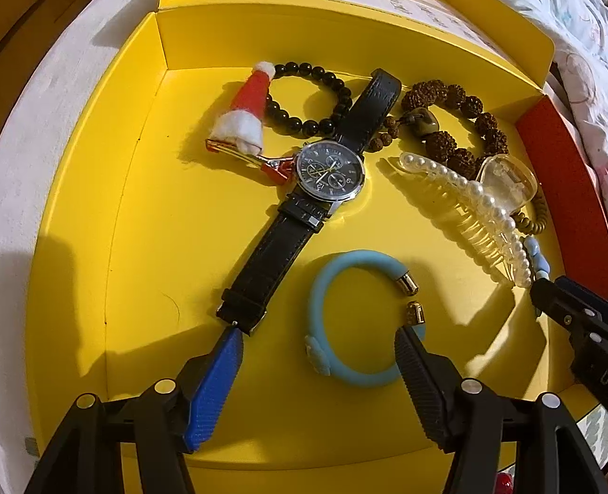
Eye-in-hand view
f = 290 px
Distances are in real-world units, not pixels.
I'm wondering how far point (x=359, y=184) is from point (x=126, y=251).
~0.124 metres

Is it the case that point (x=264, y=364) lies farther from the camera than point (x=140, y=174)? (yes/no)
No

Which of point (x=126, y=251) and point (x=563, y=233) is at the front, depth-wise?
Point (x=126, y=251)

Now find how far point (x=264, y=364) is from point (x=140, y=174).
~0.121 metres

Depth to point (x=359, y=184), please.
~0.145 metres

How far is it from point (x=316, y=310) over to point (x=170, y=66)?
~0.196 metres

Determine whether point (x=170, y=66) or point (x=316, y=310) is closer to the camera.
Point (x=316, y=310)

